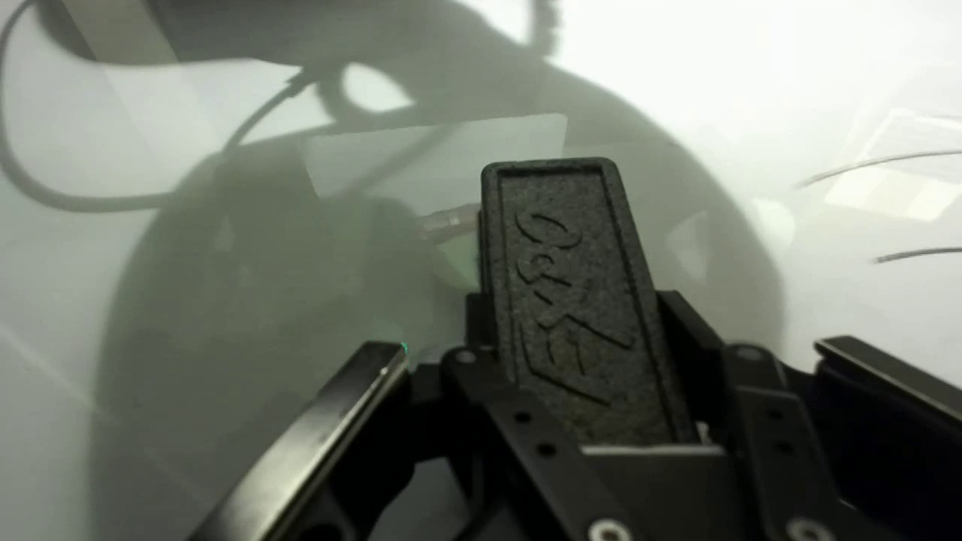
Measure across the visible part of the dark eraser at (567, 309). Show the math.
True size: about 4.7 cm
Opposite edges: (495, 329), (652, 286)
Size in pixels = sqrt((652 - 495)^2 + (329 - 286)^2) = 163 px
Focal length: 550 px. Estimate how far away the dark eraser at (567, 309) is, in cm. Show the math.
Depth = focal length * true size / size in pixels = 550 * 4.7 / 163 = 15.9 cm
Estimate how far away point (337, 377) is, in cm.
11.3
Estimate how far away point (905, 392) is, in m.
0.11
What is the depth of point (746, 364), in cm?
12.0
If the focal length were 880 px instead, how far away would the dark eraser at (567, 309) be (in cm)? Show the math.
Depth = focal length * true size / size in pixels = 880 * 4.7 / 163 = 25.4 cm
